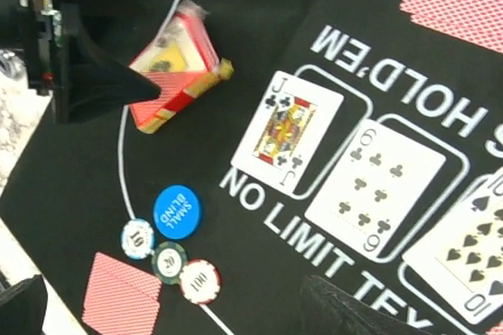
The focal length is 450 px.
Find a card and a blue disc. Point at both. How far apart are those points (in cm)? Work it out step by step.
Card: pixel (293, 117), depth ≈ 36.6 cm
Blue disc: pixel (176, 205), depth ≈ 41.8 cm
Gap in the image plane ≈ 11.9 cm
Depth gap = 41.8 − 36.6 = 5.2 cm
Distance = √(gap in the image plane² + depth gap²) = √(11.9² + 5.2²) = 13.0 cm
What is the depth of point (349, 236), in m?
0.34
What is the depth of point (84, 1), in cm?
35.7
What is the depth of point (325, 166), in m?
0.35
